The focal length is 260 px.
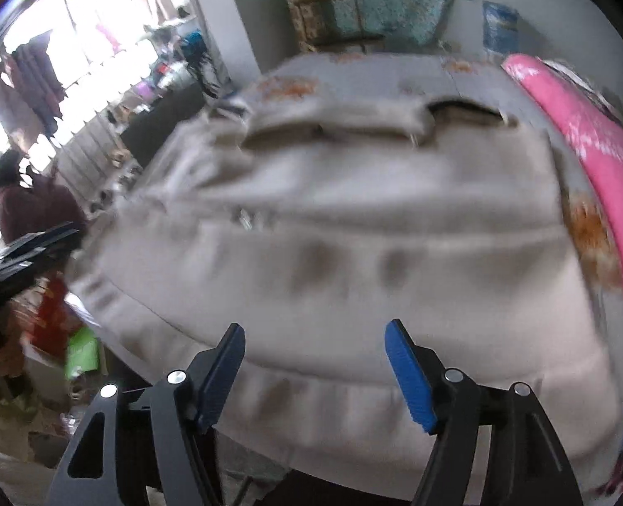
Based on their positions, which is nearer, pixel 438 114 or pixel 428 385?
pixel 428 385

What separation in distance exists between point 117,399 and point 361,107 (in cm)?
28.5

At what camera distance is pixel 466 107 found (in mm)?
208

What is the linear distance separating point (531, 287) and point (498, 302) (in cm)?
2.9

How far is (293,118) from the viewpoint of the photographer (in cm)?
22.8

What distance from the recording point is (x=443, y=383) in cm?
6.7

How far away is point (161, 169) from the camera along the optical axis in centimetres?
28.4

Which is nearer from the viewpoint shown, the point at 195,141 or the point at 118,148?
the point at 195,141

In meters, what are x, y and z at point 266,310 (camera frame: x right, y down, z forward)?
(-0.027, 0.035, 0.151)

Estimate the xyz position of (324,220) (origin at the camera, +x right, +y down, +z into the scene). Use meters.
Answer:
(0.009, -0.022, 0.173)

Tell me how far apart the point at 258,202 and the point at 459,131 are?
0.664ft

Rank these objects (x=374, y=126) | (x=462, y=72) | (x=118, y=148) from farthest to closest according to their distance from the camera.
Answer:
(x=118, y=148)
(x=462, y=72)
(x=374, y=126)

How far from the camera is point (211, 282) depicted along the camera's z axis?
0.564 ft

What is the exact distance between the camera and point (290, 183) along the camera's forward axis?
20.6 cm

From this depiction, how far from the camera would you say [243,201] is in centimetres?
19.7

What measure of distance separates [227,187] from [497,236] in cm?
22.1

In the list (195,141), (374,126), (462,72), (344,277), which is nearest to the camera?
(344,277)

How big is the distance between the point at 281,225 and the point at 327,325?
0.254 ft

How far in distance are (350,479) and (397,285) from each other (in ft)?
0.38

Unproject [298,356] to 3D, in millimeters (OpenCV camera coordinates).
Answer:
(-7, 58, 135)

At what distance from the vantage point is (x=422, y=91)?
1.040 ft

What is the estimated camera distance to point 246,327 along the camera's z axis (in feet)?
0.48

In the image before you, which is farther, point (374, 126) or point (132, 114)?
point (132, 114)
